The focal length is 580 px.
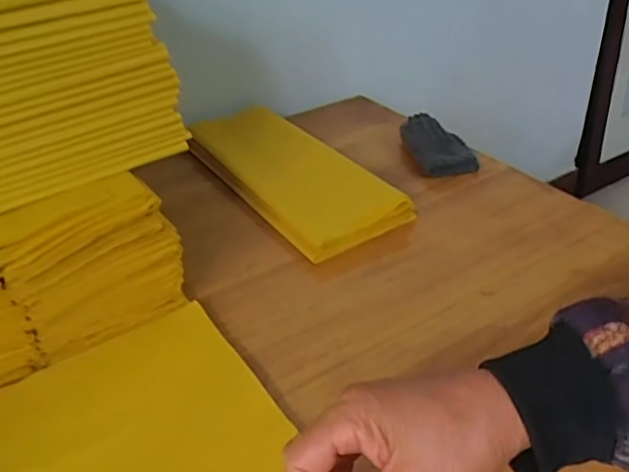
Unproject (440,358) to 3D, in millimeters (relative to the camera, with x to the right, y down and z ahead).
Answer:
(97, 94, 440)

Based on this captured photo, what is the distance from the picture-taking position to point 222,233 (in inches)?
23.88

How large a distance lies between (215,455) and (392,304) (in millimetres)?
194

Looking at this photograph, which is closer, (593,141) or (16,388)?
(16,388)

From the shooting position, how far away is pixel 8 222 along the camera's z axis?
0.42m

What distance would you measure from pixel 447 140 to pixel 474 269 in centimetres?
21.5

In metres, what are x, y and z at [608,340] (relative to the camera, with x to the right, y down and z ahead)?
(0.132, 0.047, 0.258)

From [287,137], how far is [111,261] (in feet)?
1.05

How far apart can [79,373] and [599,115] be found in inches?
51.52

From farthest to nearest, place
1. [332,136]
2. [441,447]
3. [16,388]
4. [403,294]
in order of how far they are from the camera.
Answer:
[332,136] → [403,294] → [16,388] → [441,447]

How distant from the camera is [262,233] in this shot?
594mm

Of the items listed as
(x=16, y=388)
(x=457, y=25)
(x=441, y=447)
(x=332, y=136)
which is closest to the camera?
(x=441, y=447)

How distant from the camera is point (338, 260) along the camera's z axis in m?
0.54

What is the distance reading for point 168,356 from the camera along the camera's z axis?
17.39 inches

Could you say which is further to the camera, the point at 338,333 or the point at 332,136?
the point at 332,136

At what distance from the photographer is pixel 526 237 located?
0.55 meters

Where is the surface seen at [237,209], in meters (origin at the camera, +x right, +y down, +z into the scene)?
(-0.086, -0.029, 0.642)

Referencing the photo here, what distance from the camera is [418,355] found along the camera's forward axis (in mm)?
446

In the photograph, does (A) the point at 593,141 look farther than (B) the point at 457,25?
Yes

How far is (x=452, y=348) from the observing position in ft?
1.46

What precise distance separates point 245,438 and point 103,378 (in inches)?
4.94

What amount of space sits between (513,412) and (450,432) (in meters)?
0.03

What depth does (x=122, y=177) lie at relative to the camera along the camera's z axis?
0.46 m
